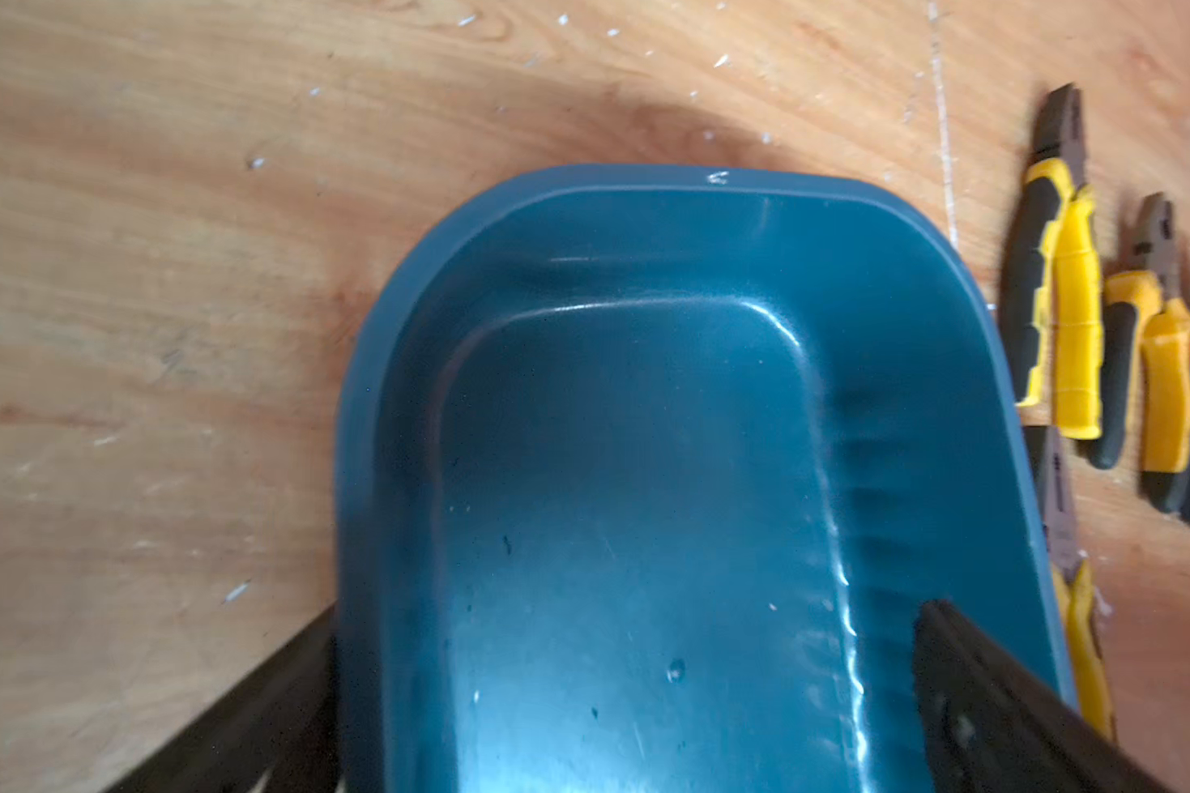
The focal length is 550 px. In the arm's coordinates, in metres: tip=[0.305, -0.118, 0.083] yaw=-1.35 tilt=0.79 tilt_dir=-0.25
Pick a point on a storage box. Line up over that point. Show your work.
Storage box: pixel (648, 437)
Going straight down, the gripper lands at: (537, 561)
Error right in the picture ≈ 0.034 m
Error up in the picture ≈ 0.032 m
Picture right, in the arm's axes = (cos(yaw), sin(yaw)) = (cos(-1.35), sin(-1.35)) = (0.219, -0.976)
Picture up, in the arm's axes = (-sin(yaw), cos(yaw)) = (0.976, 0.219)
Move = error right × picture right + error up × picture up = 0.034 × (0.219, -0.976) + 0.032 × (0.976, 0.219) = (0.039, -0.026) m
New position = tip + move = (0.305, -0.118) + (0.039, -0.026) = (0.344, -0.144) m
Distance to move = √(0.039² + (-0.026)²) = 0.047 m
Lined up to begin with (within 0.02 m)? 0.047 ≥ 0.02, so no
